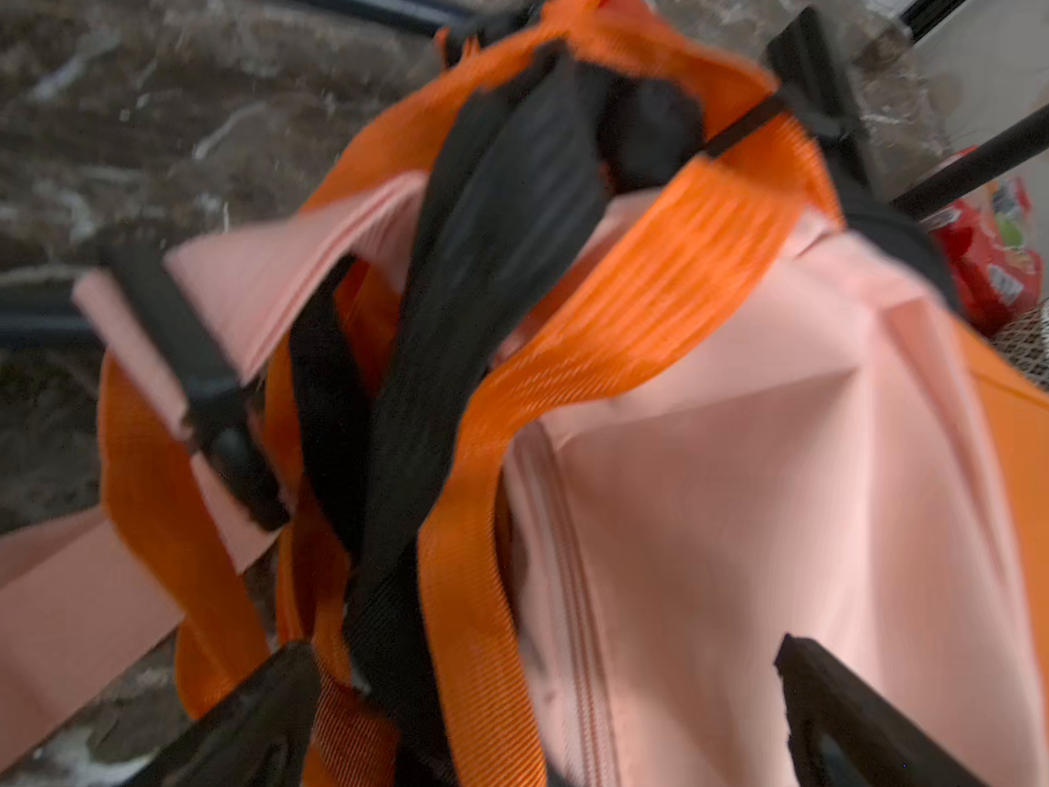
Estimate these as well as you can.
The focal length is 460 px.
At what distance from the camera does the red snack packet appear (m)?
I'd say 0.404 meters.
